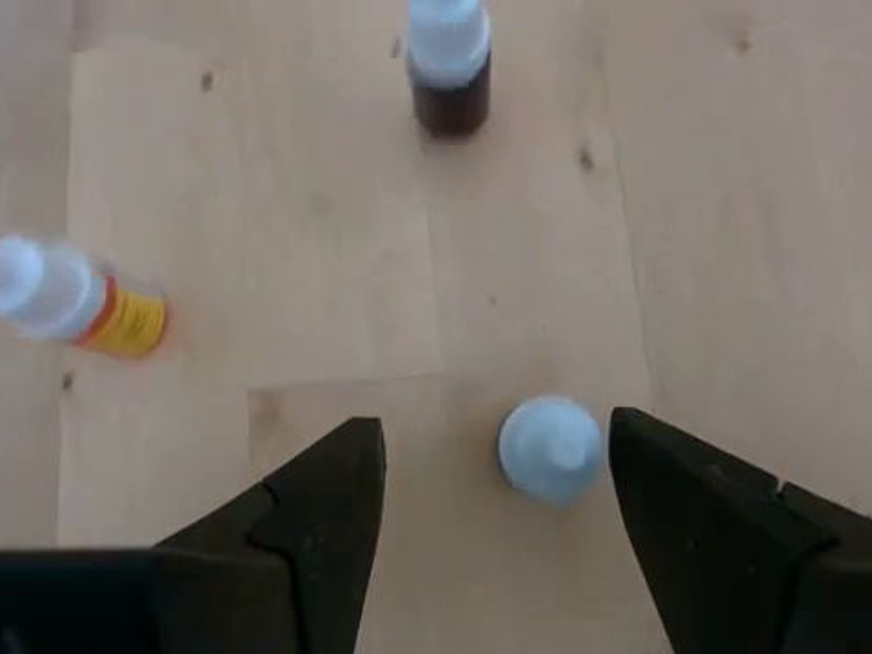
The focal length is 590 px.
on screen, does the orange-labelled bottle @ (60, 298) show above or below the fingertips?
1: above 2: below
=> 1
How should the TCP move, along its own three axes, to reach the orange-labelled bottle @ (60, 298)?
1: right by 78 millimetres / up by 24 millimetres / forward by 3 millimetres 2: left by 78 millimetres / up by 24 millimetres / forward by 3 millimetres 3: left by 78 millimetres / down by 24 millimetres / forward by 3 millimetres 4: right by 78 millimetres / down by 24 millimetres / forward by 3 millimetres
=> 2
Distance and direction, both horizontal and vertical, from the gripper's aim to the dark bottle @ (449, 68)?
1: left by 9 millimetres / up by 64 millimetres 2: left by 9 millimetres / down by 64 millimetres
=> 1
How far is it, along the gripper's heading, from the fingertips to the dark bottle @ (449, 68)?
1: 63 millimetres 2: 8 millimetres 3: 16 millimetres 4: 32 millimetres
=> 4
